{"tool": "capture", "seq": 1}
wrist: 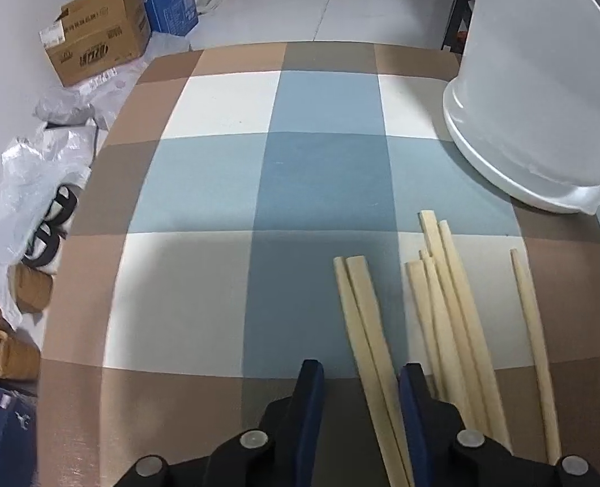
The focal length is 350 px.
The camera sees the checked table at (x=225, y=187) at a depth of 16.3 cm.
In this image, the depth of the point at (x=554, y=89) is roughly 9.5 cm.
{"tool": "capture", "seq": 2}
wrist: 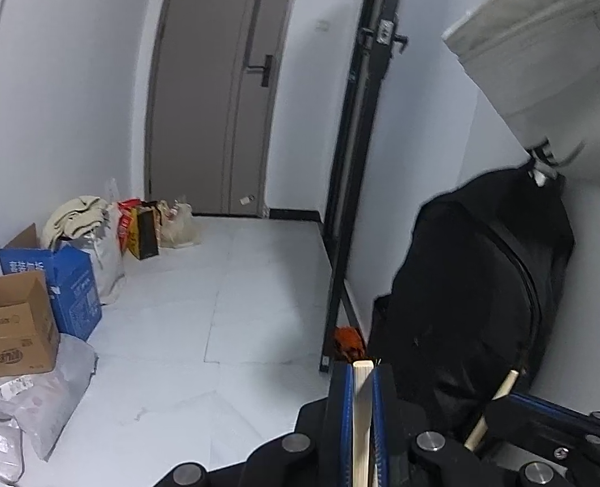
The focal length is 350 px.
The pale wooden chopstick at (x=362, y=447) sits 10.4 cm from the camera.
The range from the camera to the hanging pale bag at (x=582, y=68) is 16.6 cm.
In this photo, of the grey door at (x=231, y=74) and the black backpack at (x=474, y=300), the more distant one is the grey door.
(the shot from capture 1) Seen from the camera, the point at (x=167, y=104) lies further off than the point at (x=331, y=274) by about 6.1 cm.
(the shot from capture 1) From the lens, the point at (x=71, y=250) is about 15.2 cm away.
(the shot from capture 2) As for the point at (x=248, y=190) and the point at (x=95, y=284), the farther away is the point at (x=248, y=190).
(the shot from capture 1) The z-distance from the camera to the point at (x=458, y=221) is 14.8 cm.
